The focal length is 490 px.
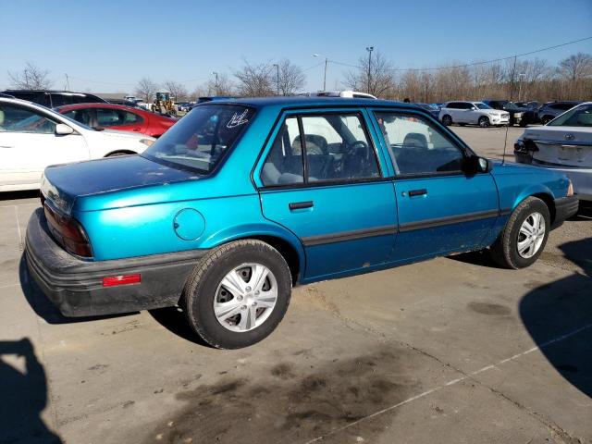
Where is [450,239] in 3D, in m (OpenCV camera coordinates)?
(1.32, 0.15, 4.23)

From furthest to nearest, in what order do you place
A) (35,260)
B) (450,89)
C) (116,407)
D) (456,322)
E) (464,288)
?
(450,89), (464,288), (456,322), (35,260), (116,407)

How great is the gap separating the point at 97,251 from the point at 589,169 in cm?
598

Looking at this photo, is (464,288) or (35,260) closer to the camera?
(35,260)

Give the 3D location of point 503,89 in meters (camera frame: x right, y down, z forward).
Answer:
(29.00, -18.53, 68.69)

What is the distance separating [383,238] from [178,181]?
1.62m

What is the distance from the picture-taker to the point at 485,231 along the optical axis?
4.49 m

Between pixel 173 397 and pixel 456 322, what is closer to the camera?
pixel 173 397

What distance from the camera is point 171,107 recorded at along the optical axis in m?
33.6

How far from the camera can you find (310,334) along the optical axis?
3.56 m

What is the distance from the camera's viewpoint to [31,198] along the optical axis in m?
7.82

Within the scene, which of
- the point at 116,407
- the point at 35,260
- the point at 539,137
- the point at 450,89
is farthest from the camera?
the point at 450,89

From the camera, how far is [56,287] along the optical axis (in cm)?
286

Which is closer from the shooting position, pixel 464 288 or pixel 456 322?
pixel 456 322

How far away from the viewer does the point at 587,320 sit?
3.83 m

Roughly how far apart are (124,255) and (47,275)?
50 centimetres

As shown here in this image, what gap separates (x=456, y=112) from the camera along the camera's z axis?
33250 mm

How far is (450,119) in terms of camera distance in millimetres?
34094

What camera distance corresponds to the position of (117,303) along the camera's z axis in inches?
115

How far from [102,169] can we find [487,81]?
252 ft

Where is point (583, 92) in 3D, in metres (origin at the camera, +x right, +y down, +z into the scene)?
(33.34, -14.98, 57.09)

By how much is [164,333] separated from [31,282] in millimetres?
1599

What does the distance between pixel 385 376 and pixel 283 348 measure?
0.73 m
